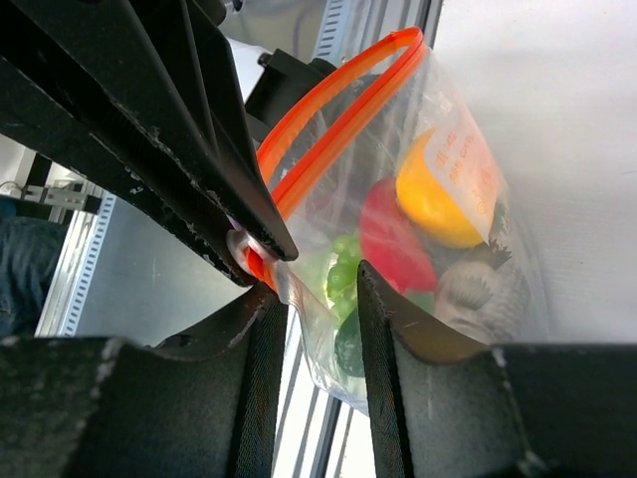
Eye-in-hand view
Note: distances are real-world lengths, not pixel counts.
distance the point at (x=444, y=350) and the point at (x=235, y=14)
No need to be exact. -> approx. 64 cm
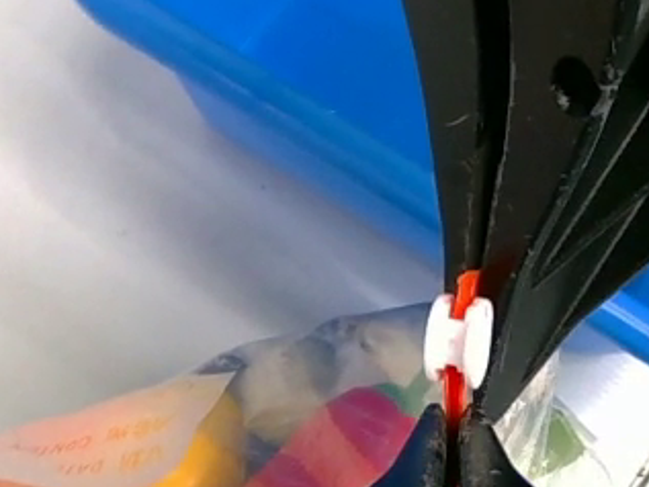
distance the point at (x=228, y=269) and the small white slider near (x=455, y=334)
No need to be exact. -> approx. 26 cm
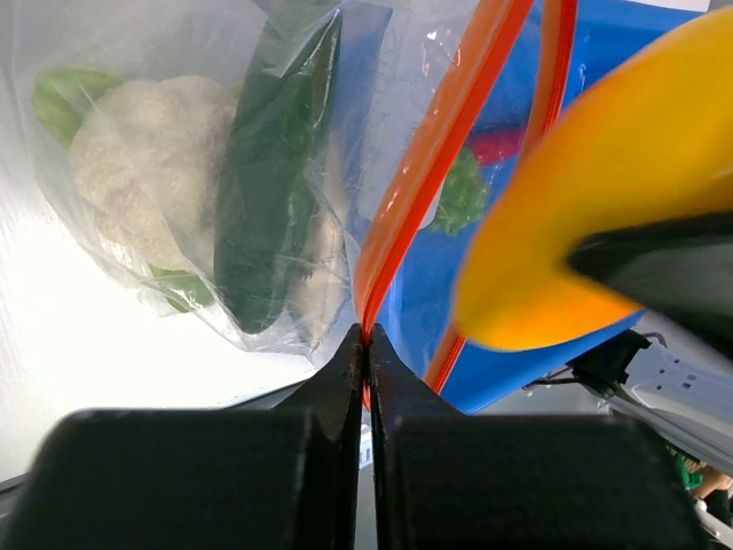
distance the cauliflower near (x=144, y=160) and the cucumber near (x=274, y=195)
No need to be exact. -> approx. 8 cm
